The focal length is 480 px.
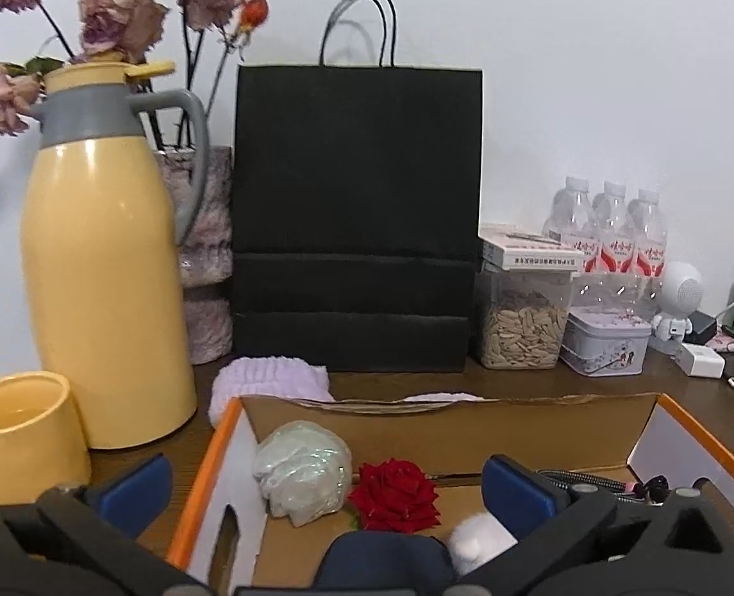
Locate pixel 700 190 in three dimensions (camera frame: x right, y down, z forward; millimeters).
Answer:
(527, -183, 602)

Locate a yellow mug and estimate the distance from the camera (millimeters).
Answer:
(20, 447), 235 millimeters

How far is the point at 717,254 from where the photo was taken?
0.633m

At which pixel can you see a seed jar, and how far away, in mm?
(524,322), 509 mm

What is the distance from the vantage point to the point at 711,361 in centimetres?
51.1

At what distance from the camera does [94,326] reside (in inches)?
12.31

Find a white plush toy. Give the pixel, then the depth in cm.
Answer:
(479, 537), 21.7 cm

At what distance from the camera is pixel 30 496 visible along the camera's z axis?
0.794 ft

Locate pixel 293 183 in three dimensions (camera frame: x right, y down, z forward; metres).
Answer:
(-0.072, -0.116, 0.467)

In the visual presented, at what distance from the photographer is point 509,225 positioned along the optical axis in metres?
0.598

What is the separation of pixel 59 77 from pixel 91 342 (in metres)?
0.212

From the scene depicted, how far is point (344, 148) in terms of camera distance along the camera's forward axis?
18.12 inches

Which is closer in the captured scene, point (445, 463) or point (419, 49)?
point (445, 463)

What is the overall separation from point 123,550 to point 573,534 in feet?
0.262

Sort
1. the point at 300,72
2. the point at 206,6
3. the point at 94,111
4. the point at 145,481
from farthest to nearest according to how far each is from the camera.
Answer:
the point at 300,72, the point at 206,6, the point at 94,111, the point at 145,481

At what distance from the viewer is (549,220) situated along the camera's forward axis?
0.601 m

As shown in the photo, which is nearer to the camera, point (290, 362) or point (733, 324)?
point (290, 362)

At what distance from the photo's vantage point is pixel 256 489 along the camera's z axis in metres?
0.279

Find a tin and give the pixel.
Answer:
[607,345]

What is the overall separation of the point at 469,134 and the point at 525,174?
169mm

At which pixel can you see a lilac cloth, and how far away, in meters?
(270,380), 0.369 meters

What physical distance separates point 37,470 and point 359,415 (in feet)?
0.741

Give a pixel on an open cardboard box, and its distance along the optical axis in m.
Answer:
(206, 479), 0.216 m
